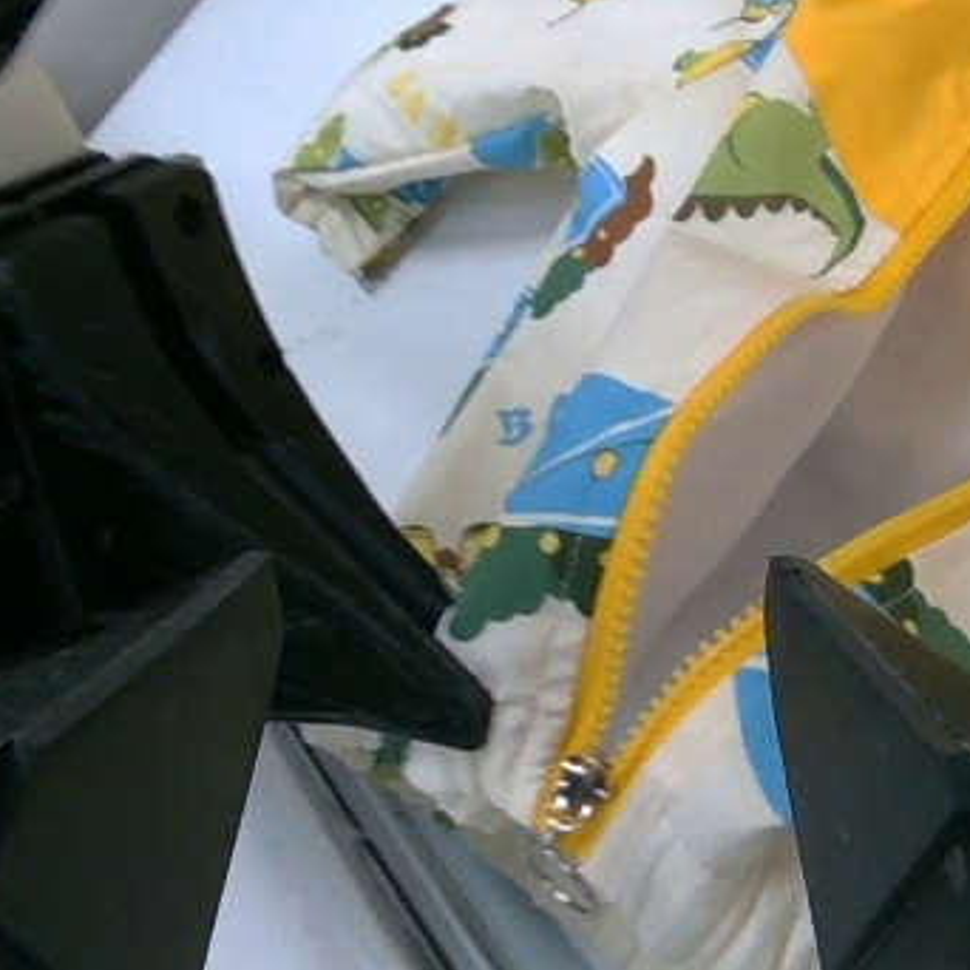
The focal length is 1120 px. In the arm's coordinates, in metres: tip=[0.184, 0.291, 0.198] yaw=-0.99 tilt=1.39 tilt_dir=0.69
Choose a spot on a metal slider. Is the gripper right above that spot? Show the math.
Metal slider: at (577, 787)
Going straight down, the gripper lands at: (722, 699)
Gap right in the picture ≈ -0.029 m
Gap up in the picture ≈ -0.012 m
Picture right, in the arm's axes = (cos(yaw), sin(yaw)) = (cos(-0.99), sin(-0.99)) = (0.549, -0.836)
Picture up, in the arm's axes = (-sin(yaw), cos(yaw)) = (0.836, 0.549)
Move = gap right × picture right + gap up × picture up = -0.029 × (0.549, -0.836) + (-0.012) × (0.836, 0.549) = (-0.026, 0.018) m
Goal = tip + move = (0.184, 0.291) + (-0.026, 0.018) = (0.158, 0.309) m
Distance to move = √((-0.026)² + 0.018²) = 0.032 m
Lined up (within 0.02 m)? 0.032 ≥ 0.02, so no
